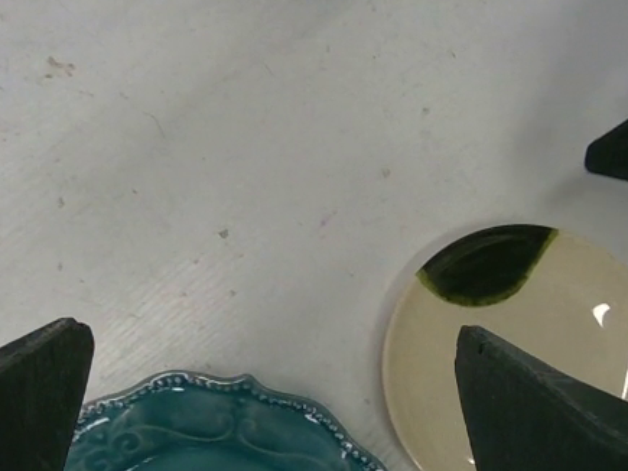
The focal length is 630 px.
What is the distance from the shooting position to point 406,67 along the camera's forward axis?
1.175 ft

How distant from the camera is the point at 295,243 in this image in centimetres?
33.2

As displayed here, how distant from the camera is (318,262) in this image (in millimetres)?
332

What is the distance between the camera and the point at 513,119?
36.0 centimetres

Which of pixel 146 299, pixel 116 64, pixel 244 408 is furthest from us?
pixel 116 64

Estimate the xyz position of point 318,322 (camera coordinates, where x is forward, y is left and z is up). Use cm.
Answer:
(32.6, -0.2, -4.6)

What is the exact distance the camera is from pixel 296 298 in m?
0.33

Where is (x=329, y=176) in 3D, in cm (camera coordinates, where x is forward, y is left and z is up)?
(34.1, -0.8, 3.1)

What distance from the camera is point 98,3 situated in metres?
0.34

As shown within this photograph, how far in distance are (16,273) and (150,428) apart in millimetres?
106

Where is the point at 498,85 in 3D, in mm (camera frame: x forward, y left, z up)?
(363, -105, 85)

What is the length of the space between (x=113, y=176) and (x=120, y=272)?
0.05 metres

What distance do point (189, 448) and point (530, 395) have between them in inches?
9.13

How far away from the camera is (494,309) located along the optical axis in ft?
1.10

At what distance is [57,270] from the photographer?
0.32 meters

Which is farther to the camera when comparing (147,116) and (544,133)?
(544,133)

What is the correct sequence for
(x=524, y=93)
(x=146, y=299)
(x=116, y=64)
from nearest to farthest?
(x=146, y=299) < (x=116, y=64) < (x=524, y=93)

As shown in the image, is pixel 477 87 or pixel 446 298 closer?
pixel 446 298

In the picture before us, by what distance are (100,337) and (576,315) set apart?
25.2 cm

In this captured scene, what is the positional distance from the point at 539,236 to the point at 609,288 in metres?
0.05

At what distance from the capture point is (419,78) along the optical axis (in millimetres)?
358

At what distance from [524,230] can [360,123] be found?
10.5 cm
